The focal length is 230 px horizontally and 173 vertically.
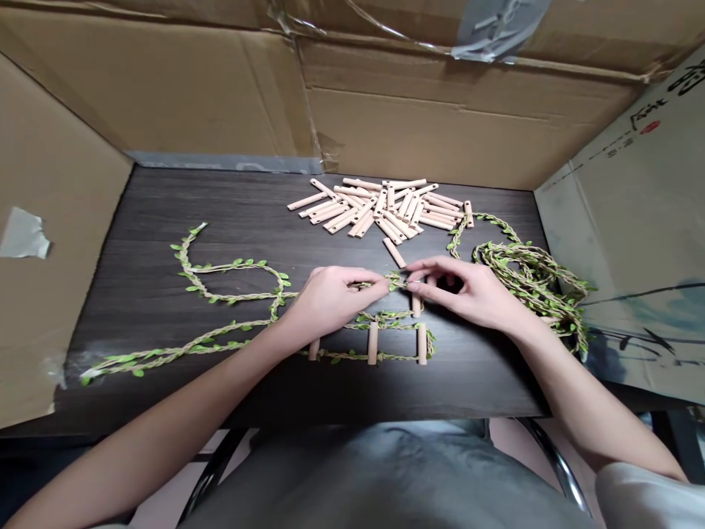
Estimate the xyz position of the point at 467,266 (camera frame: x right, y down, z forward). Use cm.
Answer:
(12.0, 0.3, 23.0)

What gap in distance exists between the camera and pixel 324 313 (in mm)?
225

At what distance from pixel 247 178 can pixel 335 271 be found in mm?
264

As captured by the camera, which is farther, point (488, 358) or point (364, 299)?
point (488, 358)

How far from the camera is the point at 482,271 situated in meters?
0.223

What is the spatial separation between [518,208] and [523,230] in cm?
5.4

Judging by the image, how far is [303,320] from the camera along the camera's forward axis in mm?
222

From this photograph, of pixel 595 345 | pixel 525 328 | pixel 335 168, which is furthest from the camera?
pixel 335 168

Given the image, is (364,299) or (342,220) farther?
(342,220)

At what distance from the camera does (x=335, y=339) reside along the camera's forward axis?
28.5cm

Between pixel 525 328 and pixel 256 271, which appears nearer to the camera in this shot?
pixel 525 328

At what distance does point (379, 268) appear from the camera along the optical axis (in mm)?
320

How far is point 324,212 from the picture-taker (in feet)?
1.124

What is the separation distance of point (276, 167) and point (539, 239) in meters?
0.423

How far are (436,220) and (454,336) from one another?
214 mm

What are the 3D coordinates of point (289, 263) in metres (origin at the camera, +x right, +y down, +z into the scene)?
(-0.081, -0.001, 0.325)

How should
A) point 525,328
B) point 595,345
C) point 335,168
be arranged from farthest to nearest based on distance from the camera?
point 335,168 > point 595,345 > point 525,328

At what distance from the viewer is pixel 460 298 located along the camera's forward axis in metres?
0.229

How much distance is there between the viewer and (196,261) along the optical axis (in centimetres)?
33.3

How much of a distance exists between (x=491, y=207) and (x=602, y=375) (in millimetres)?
322

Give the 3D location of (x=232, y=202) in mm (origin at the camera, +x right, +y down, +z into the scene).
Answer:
(-166, -115, 363)

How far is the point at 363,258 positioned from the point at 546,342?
9.41 inches

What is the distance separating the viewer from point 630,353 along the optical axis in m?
0.204
